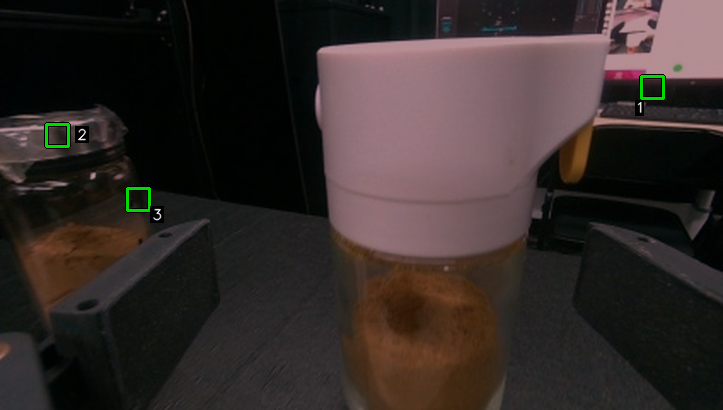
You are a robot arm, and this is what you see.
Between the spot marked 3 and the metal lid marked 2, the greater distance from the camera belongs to the spot marked 3.
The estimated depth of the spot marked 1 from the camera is 142.2 centimeters.
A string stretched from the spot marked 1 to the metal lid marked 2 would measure 183.7 centimeters.
